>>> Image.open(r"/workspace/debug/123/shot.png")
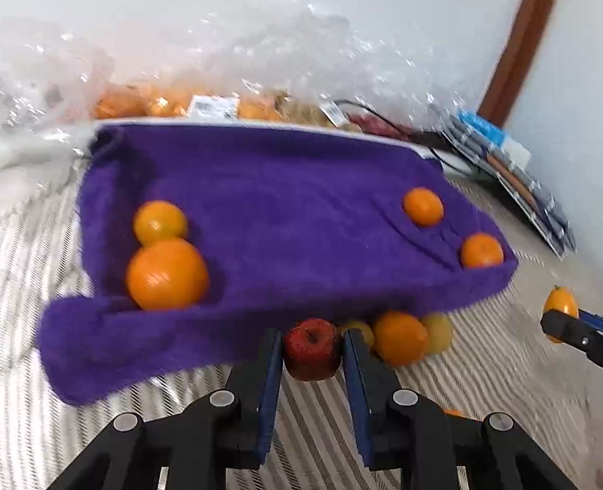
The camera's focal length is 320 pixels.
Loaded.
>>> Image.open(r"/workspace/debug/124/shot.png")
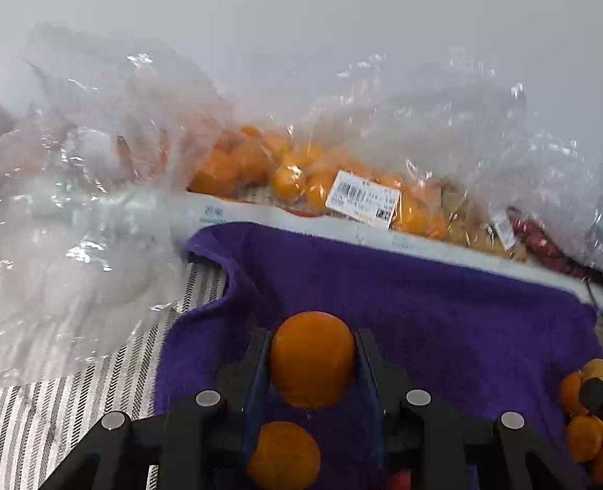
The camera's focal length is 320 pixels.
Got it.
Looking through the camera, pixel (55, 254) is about 6.8 inches away.
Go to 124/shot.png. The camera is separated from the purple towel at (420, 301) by 8.5 inches.
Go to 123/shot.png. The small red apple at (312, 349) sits 4.2 inches from the camera.
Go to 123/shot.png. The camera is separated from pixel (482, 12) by 18.1 inches.
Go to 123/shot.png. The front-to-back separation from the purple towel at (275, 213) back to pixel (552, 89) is 9.2 inches.
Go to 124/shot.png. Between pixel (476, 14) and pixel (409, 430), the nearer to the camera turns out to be pixel (409, 430).
